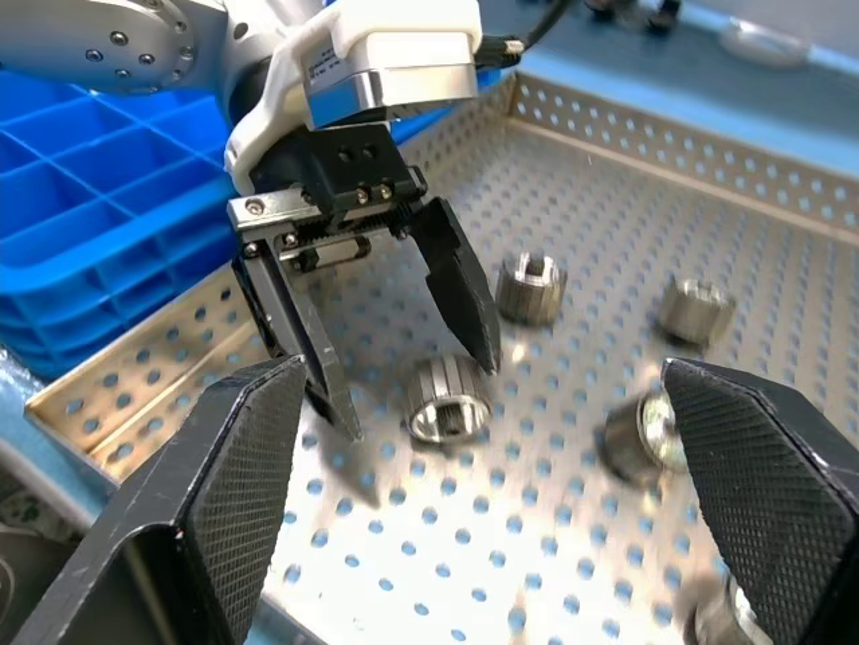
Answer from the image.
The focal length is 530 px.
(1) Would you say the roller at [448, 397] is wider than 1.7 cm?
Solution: yes
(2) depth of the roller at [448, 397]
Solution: That's 0.223 m.
